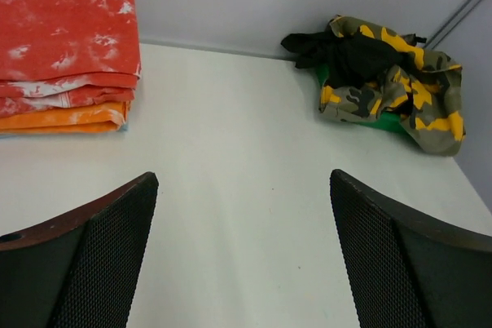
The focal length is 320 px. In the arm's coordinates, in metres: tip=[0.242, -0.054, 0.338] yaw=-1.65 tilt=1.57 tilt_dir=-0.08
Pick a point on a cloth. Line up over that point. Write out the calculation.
Cloth: pixel (107, 116)
Spot straight below the gripper: (154, 314)
Error right in the image ≈ -0.117 m
Error up in the image ≈ 0.239 m
Image right, in the arm's axes = (cos(yaw), sin(yaw)) = (cos(-1.65), sin(-1.65)) = (-0.079, -0.997)
Image up, in the arm's axes = (-sin(yaw), cos(yaw)) = (0.997, -0.079)
Move = error right · image right + error up · image up = -0.117 · (-0.079, -0.997) + 0.239 · (0.997, -0.079) = (0.248, 0.098) m
Goal = tip + move = (0.242, -0.054) + (0.248, 0.098) = (0.490, 0.044) m
Length of the move = √(0.248² + 0.098²) = 0.267 m
Lined up before moving (within 0.02 m)? 0.267 ≥ 0.02, so no
